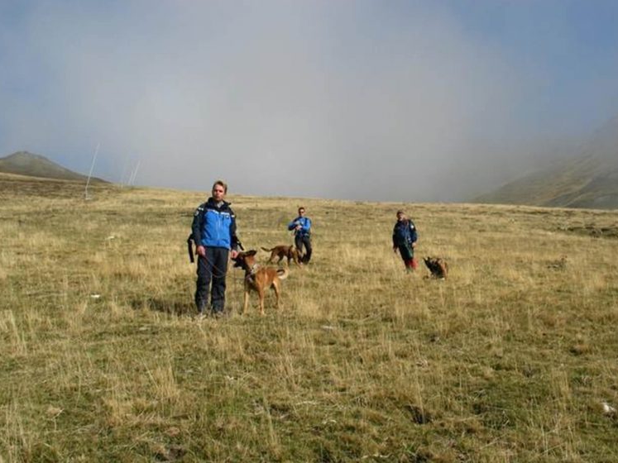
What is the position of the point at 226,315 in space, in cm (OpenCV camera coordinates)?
(-145, 147, 919)

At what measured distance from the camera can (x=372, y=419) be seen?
5.04 metres

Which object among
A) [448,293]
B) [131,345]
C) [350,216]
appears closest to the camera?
[131,345]

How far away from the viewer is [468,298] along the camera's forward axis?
10.7m

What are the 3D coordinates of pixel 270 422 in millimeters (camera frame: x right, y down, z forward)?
(-349, 1751, 4823)

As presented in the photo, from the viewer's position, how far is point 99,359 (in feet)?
22.6

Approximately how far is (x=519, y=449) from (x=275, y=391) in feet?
8.18

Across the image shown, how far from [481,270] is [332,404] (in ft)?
35.7

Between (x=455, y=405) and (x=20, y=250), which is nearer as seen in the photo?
(x=455, y=405)

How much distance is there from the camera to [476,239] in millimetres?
24300

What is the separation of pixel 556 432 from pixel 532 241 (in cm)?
2129

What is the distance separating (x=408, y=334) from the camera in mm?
8144

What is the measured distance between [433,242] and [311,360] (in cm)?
1717

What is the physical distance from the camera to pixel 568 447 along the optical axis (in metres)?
4.42

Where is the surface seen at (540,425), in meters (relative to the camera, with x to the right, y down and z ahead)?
(2.15, 1.80, 4.89)

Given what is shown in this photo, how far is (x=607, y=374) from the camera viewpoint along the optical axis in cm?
616

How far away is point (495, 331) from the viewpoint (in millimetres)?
8155

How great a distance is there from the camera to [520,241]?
81.3 ft

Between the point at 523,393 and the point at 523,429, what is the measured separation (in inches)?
38.5

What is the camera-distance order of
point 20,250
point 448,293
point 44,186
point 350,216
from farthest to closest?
point 44,186 → point 350,216 → point 20,250 → point 448,293

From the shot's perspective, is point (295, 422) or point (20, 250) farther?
point (20, 250)

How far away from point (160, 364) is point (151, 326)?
6.83ft

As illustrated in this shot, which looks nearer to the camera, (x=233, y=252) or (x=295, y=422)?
(x=295, y=422)
